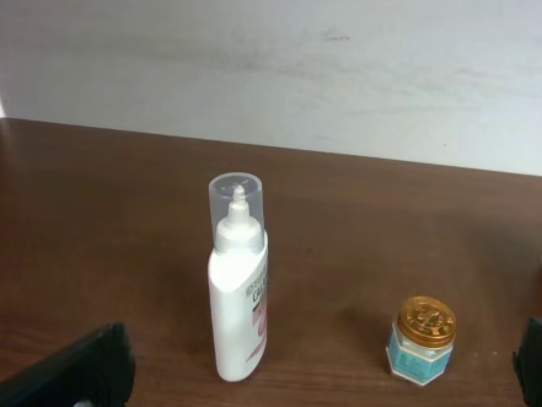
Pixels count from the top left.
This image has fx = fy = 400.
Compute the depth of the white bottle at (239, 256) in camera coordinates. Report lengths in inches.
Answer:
8.9
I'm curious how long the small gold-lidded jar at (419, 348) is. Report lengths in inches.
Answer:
2.3
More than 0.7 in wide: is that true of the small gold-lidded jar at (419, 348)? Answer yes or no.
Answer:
yes
